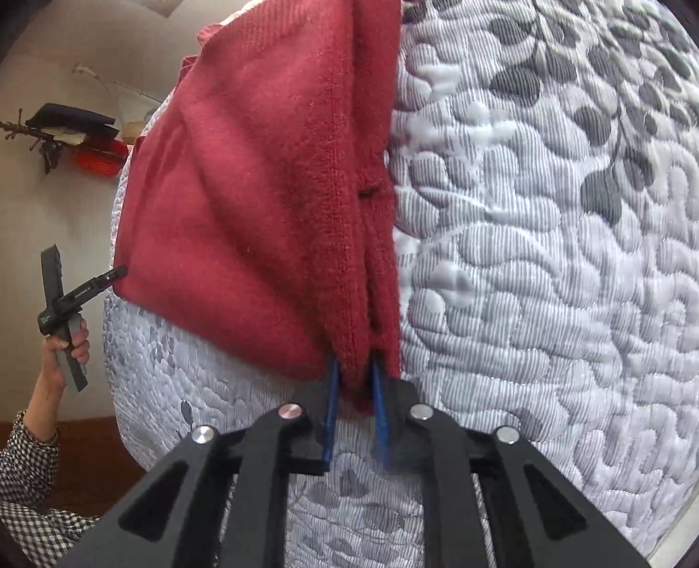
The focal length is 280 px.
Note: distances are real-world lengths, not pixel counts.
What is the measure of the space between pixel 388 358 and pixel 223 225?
0.456 ft

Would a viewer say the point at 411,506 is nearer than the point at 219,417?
Yes

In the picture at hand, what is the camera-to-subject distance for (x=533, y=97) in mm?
87

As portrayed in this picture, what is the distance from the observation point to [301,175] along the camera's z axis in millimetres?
123

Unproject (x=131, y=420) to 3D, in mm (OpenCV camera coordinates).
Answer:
(-424, 259, 374)

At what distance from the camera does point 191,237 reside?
0.206 m

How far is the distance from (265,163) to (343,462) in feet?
0.584

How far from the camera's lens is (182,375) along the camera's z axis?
24.2 centimetres

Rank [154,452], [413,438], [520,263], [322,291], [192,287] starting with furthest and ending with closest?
[154,452] → [192,287] → [322,291] → [520,263] → [413,438]

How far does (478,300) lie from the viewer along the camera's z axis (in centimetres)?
10.9

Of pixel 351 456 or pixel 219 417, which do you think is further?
pixel 219 417

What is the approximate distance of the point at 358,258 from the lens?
0.386 feet

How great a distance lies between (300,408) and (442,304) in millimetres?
73

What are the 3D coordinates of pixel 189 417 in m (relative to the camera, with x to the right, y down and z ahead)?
(-0.171, 0.140, 0.240)

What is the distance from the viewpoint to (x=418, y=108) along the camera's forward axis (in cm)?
11.7

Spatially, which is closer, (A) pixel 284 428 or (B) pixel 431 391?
(A) pixel 284 428

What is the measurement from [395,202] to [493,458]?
0.114m

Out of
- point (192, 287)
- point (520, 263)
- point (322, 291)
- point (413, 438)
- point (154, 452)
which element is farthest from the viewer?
point (154, 452)

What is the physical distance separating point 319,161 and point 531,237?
9.6 cm

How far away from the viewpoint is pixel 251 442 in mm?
64

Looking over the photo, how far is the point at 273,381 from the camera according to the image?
17.4cm

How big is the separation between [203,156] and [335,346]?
0.172 m

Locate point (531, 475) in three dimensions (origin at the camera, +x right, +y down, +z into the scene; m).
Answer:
(0.047, 0.049, 0.049)
